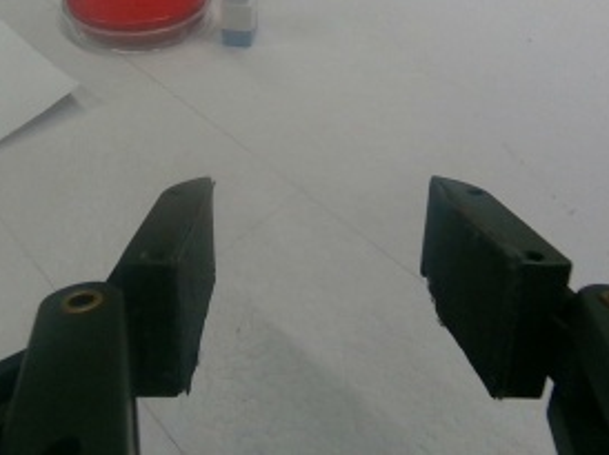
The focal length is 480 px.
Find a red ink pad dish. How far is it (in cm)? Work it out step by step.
Position in the image: (134, 3)
Edge pixels: (63, 4), (207, 4)
Size in pixels = 207 − 63 = 144 px
Physical size ≈ 7.6 cm
Distance = focal length × physical size ÷ size in pixels = 480 × 7.6 ÷ 144 = 25.3 cm
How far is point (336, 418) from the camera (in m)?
0.136
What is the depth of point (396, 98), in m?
0.234
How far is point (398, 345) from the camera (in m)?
0.151
